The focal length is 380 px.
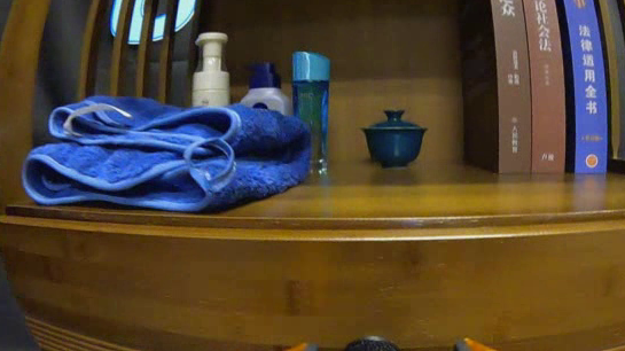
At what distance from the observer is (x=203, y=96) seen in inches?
15.83

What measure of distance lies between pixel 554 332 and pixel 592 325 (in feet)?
0.077

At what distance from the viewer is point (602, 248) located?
0.452 ft

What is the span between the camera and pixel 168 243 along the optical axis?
0.562 ft

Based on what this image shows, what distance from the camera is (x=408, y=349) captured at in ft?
0.515

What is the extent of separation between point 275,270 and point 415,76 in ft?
1.369

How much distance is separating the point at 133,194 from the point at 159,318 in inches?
3.11

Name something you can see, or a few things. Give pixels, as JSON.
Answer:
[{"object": "countertop", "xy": [443, 202]}]

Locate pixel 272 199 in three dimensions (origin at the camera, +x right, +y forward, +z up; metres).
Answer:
(-0.025, 0.233, -0.016)

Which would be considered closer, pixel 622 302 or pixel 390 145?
pixel 622 302

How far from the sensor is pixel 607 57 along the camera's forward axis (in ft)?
0.968

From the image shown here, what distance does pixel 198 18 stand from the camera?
0.511 meters

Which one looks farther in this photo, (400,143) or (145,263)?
(400,143)

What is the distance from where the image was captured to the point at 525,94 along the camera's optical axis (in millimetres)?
317

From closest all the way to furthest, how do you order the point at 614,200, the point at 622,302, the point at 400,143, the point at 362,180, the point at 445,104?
the point at 622,302 → the point at 614,200 → the point at 362,180 → the point at 400,143 → the point at 445,104

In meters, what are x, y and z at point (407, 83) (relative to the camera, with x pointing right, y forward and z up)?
(0.127, 0.494, 0.148)

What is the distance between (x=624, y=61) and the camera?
0.951ft

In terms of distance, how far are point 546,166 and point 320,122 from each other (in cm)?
24.0
